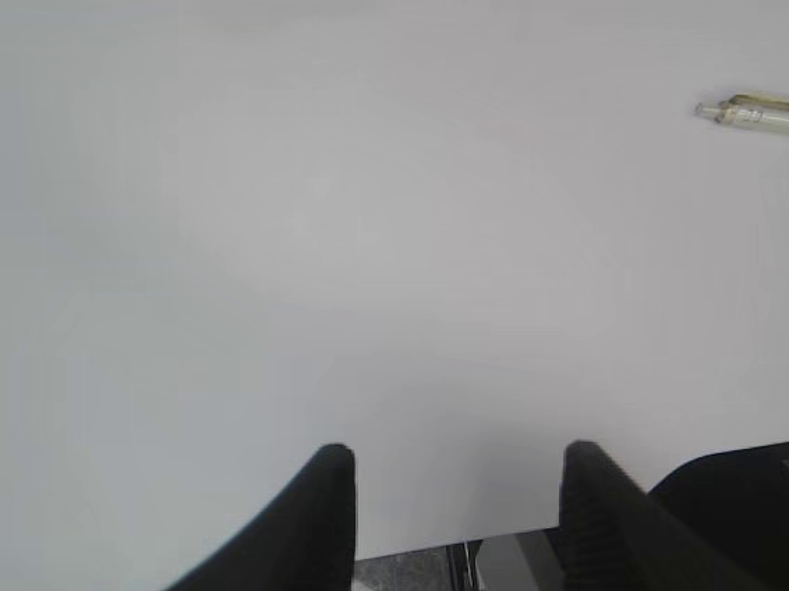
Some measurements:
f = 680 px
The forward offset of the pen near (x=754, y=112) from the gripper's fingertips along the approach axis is 253 millimetres.
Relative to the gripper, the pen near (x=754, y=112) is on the right.
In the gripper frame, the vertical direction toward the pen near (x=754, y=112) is up.
